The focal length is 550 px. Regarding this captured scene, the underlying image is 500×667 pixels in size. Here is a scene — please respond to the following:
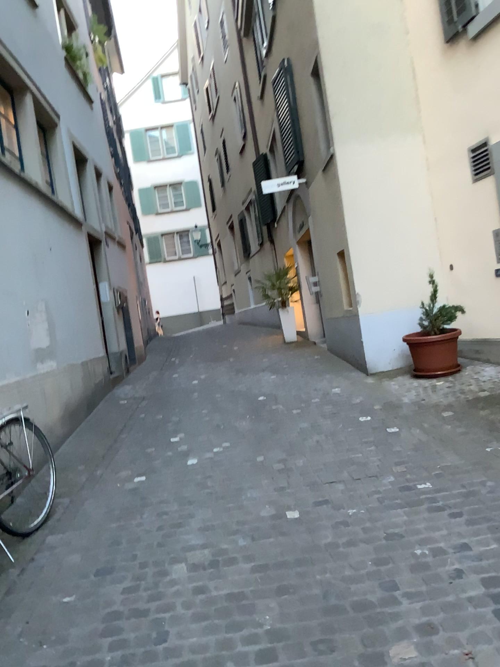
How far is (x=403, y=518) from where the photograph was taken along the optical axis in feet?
9.37

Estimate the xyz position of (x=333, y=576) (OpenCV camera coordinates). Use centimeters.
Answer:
(37, 109, 242)

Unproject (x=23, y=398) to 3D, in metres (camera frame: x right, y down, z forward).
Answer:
(-1.81, 0.58, 4.45)

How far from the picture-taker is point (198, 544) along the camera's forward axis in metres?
2.88

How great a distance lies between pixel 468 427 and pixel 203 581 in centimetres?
246

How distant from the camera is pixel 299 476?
365cm

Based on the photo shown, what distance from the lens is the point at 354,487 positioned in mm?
3348

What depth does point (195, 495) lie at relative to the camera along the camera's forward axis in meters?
3.59

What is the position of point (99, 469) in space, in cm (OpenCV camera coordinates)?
(-120, 114, 442)

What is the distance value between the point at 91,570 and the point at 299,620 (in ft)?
3.80

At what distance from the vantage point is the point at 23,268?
4586 mm

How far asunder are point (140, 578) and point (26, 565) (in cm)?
72

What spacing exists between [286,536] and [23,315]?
9.41 ft

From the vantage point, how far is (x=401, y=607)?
7.02 feet

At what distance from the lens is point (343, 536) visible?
275cm

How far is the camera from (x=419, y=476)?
11.0 ft
